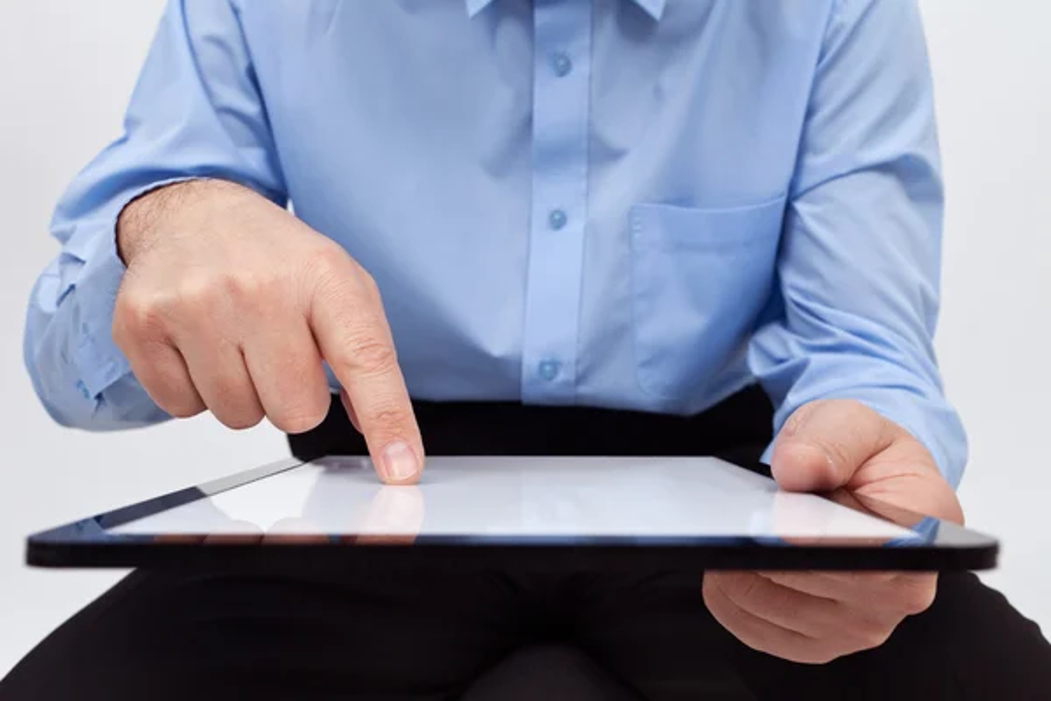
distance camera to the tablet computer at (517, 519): 0.436 m
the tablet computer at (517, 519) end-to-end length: 0.238 m
